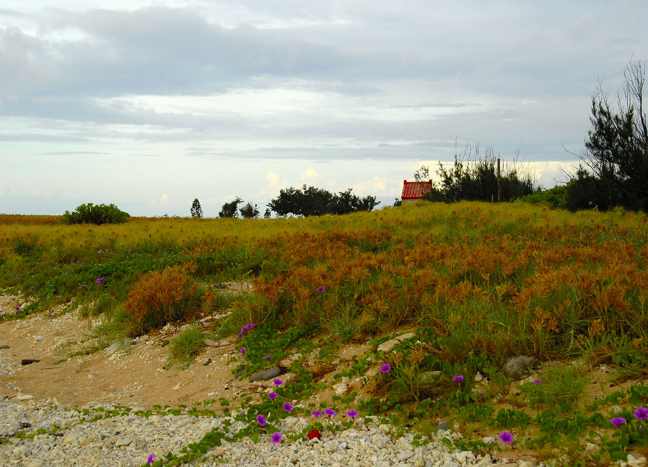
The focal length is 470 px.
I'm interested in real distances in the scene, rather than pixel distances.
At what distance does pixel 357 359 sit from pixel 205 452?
1.46 m

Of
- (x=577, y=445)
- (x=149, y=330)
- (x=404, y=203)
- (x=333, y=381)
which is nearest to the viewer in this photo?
(x=577, y=445)

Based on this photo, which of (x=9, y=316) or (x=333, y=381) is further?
(x=9, y=316)

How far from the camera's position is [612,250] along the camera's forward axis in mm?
5566

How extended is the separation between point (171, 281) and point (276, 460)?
354cm

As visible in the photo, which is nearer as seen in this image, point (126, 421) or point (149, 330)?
point (126, 421)

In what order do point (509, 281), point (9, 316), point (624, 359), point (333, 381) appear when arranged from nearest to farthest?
point (624, 359) → point (333, 381) → point (509, 281) → point (9, 316)

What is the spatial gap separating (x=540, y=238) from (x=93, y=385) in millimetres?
6852

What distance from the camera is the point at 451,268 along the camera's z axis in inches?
190

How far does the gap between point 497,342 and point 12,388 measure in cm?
459

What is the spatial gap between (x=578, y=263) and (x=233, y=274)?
4.76 meters

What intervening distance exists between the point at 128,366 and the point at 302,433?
9.05ft

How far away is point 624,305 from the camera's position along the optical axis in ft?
11.0

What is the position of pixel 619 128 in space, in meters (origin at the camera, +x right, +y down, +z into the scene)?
(10.41, -3.71, 16.42)

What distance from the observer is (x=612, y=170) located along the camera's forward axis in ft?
52.6

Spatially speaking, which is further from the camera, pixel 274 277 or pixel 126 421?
pixel 274 277

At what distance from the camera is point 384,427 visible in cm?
301

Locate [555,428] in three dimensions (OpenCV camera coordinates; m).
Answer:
(1.31, 1.10, 2.63)

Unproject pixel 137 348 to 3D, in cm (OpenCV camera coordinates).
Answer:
(-210, 130, 527)

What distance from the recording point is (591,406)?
272 centimetres

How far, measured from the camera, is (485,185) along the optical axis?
2289 cm

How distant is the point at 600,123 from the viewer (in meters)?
16.7

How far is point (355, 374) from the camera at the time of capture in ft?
12.0
